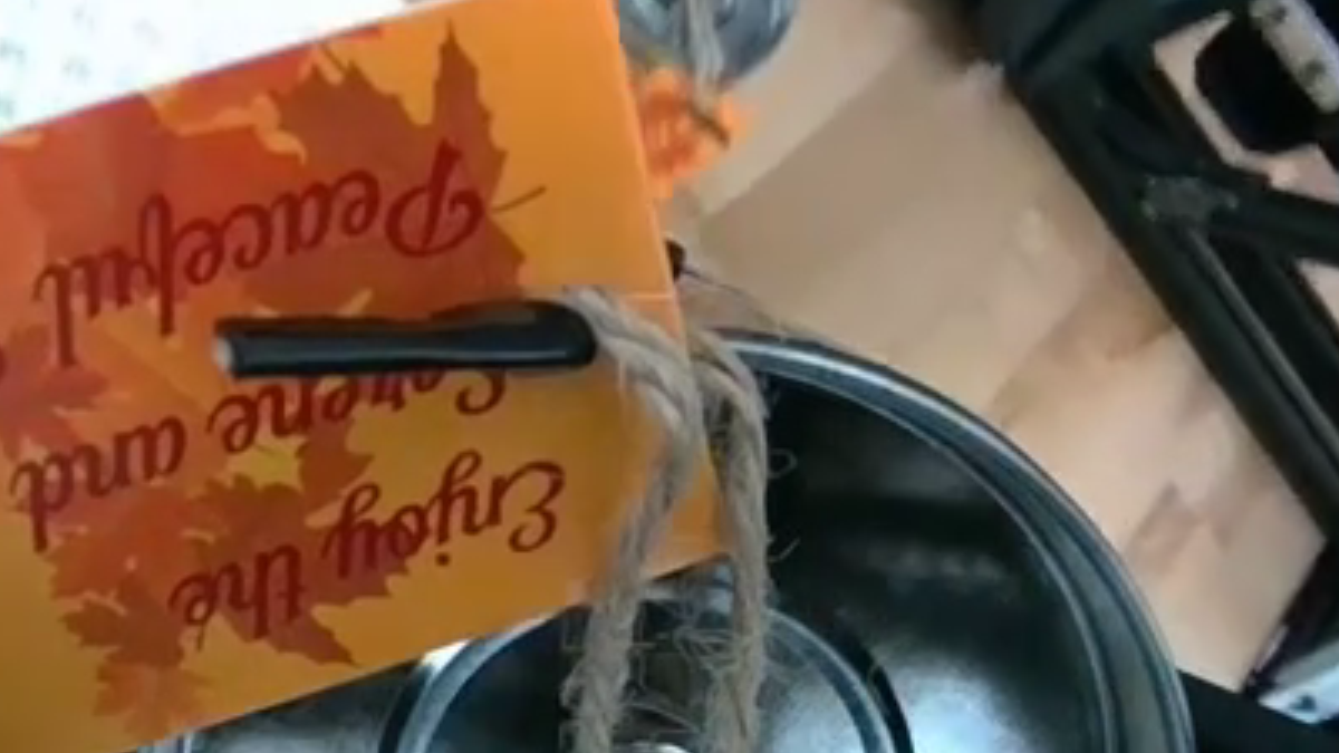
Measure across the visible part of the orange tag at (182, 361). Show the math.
Real span ≈ 3.8 cm
Opposite edges: (105, 105), (285, 701)
Apparent span = √((285 − 105)² + (701 − 105)²) = 623 px
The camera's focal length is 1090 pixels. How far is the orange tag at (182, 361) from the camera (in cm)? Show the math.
Distance from the camera = focal length × real span ÷ apparent span = 1090 × 3.8 ÷ 623 = 6.6 cm
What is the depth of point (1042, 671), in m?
0.085
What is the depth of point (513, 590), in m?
0.071
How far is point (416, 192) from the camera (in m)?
0.062
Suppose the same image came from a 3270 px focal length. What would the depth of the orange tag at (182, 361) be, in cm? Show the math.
Distance from the camera = focal length × real span ÷ apparent span = 3270 × 3.8 ÷ 623 = 19.9 cm
